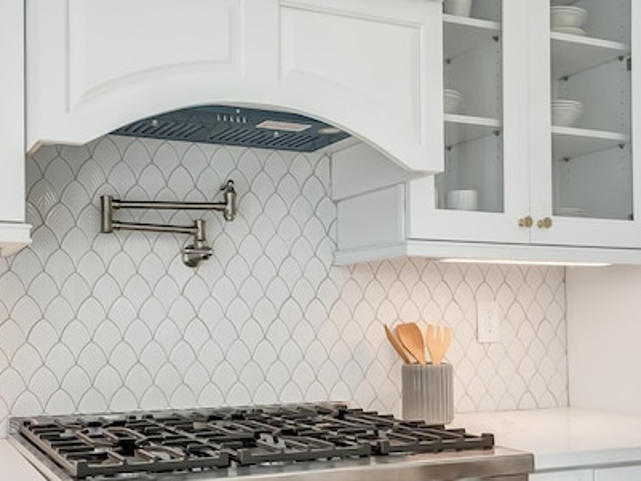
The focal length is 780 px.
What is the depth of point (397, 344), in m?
2.201
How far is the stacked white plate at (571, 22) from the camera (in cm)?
217.8
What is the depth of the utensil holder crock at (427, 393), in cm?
208.2
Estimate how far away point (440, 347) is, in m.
2.166
